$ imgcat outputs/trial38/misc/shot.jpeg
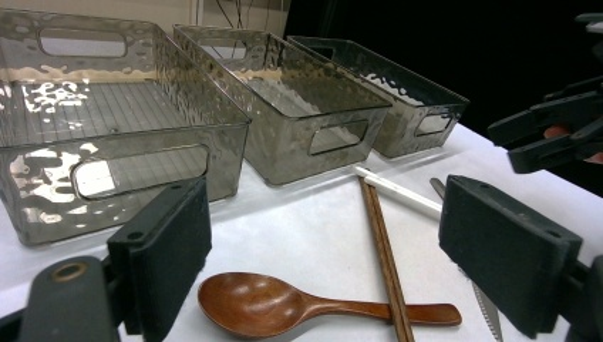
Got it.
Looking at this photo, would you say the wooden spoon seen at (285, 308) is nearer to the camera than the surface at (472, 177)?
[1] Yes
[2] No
1
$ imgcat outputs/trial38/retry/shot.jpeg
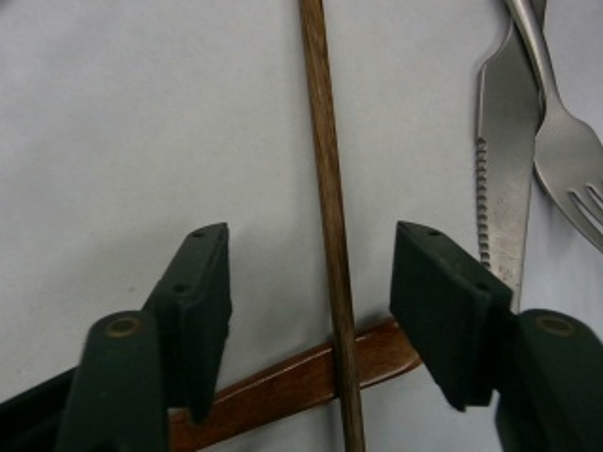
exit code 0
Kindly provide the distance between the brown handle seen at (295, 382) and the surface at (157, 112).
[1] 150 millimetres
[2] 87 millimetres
2
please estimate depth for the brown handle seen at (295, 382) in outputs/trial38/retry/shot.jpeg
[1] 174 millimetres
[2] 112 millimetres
2
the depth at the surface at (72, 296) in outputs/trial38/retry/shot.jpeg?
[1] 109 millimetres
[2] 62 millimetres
1
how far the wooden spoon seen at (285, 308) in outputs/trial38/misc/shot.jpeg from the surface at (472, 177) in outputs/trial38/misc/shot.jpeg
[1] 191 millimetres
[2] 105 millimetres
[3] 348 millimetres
3
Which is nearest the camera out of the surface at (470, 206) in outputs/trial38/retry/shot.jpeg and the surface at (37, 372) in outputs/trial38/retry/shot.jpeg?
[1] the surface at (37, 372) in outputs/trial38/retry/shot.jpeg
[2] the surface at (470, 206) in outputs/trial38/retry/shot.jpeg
1
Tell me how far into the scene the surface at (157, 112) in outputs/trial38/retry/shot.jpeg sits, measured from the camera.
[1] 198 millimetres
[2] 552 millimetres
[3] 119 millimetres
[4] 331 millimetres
3
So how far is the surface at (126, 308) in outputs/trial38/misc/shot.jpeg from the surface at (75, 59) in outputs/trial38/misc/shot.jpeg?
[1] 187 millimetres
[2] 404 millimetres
2
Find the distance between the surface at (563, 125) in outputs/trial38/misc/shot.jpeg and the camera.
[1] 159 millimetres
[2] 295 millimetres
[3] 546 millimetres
2
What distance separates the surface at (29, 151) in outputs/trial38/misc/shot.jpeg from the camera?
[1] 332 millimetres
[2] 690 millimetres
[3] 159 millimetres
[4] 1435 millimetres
3
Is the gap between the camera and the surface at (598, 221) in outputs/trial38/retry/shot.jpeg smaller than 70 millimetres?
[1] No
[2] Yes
1
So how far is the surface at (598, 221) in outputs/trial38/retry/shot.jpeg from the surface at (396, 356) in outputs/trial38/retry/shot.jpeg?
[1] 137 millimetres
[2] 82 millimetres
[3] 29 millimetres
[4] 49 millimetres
2
